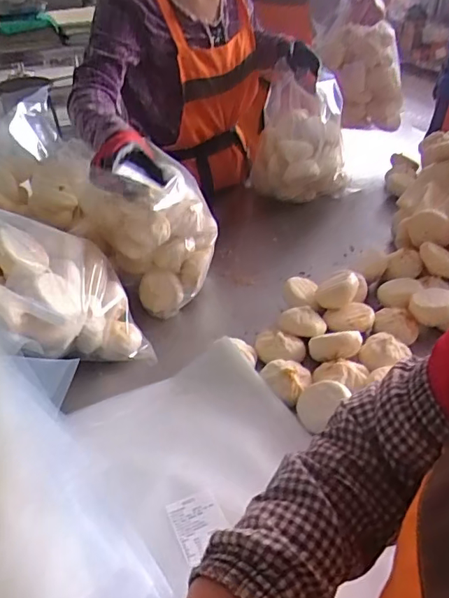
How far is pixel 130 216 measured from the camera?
836 mm

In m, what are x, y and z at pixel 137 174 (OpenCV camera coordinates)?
(-0.129, -0.185, 0.772)

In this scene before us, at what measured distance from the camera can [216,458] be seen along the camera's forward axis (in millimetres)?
726

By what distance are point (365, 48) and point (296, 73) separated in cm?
40.2

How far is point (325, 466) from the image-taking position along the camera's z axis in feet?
1.255

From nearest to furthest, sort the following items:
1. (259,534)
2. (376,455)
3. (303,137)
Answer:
1. (259,534)
2. (376,455)
3. (303,137)

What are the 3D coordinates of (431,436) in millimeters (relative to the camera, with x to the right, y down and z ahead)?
(140, 93, 354)

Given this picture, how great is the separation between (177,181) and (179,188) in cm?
1.1

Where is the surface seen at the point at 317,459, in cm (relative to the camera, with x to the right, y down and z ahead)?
(6.9, 12.0, 39.1)

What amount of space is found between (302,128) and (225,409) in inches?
26.88

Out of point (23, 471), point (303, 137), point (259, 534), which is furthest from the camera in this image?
point (303, 137)

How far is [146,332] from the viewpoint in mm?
936

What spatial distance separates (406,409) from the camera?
0.371m

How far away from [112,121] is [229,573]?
0.759 meters

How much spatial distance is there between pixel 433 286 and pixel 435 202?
0.212m

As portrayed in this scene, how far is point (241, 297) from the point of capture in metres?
1.024

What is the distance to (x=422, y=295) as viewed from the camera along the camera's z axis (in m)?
0.891

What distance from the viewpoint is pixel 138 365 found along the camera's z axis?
856 mm

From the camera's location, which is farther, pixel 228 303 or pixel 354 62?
pixel 354 62

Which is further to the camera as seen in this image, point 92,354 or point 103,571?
point 92,354

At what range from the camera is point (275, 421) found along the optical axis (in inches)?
29.83

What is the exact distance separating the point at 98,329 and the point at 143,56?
601mm
